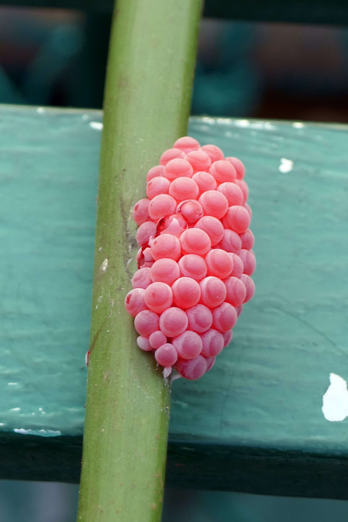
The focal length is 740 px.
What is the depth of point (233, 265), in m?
0.08
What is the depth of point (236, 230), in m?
0.08
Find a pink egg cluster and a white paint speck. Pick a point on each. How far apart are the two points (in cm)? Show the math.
Pink egg cluster: pixel (191, 257), depth ≈ 7.6 cm
White paint speck: pixel (38, 432), depth ≈ 8.6 cm
Difference across the image ≈ 2.7 cm
Depth difference = 8.6 − 7.6 = 1.0 cm
Straight-line distance = √(difference across the image² + depth difference²) = √(2.7² + 1.0²) = 2.9 cm
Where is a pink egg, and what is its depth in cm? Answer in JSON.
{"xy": [173, 322], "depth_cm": 7.5}
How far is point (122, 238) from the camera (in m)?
0.08
